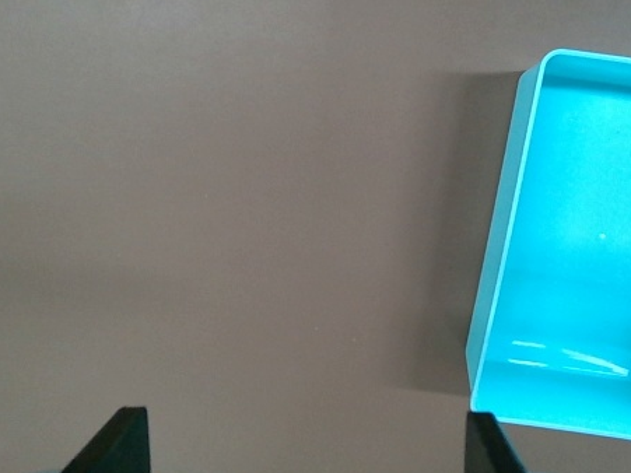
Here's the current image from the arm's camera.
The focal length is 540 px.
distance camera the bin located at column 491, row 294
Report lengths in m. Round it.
0.44 m

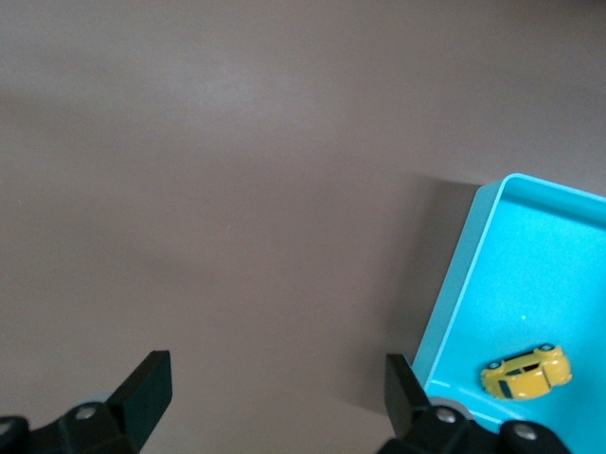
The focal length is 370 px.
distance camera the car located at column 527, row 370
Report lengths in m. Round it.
0.45 m

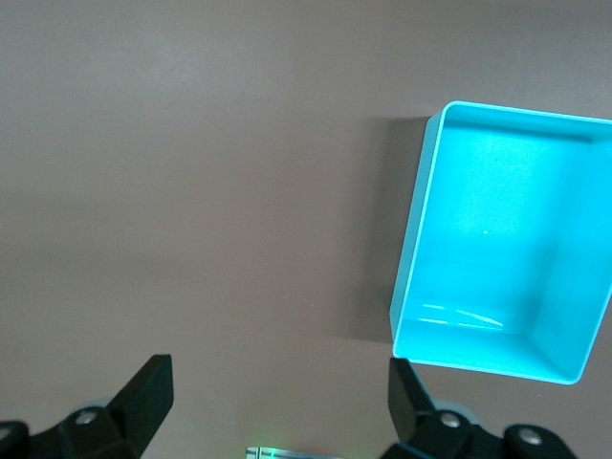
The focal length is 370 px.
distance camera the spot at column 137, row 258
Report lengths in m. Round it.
0.57 m

